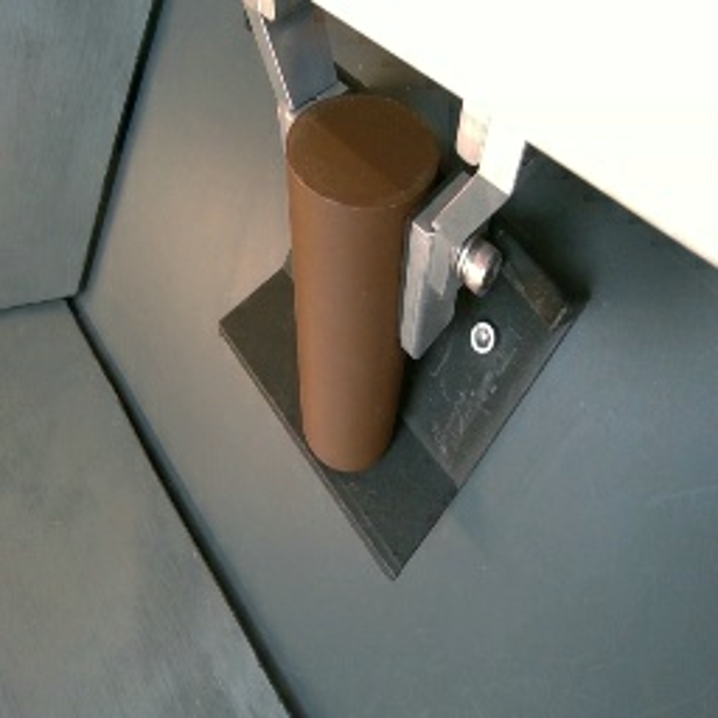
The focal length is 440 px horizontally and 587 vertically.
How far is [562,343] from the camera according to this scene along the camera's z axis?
0.17 m

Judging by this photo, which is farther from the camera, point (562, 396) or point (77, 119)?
point (77, 119)

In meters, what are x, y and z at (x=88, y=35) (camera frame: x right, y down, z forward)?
(-0.161, -0.149, 0.266)

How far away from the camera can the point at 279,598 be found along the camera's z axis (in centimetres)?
25.7

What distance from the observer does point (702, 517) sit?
0.488 ft

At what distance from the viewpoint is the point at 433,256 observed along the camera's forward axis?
0.372ft

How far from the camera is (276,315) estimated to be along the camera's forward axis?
0.705ft

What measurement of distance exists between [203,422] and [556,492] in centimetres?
20.6

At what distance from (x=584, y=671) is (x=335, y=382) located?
0.13 metres

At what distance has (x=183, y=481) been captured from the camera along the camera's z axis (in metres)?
0.29

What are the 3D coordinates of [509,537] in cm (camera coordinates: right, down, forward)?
(6.7, 5.6, 18.4)

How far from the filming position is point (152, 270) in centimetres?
29.3

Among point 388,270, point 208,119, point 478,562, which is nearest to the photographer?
point 388,270

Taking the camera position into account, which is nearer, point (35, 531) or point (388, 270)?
point (388, 270)

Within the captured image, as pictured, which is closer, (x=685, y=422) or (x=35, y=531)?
(x=685, y=422)

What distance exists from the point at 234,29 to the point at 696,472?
0.26m

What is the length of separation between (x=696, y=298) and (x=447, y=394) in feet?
0.29

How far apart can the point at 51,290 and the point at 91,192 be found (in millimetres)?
73

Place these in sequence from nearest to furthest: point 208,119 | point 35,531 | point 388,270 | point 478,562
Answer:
point 388,270 < point 478,562 < point 208,119 < point 35,531

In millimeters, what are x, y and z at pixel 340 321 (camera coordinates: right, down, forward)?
(-3, -8, 131)

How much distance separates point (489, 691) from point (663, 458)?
106mm

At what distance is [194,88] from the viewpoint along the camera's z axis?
0.26m

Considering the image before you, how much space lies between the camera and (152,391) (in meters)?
0.30
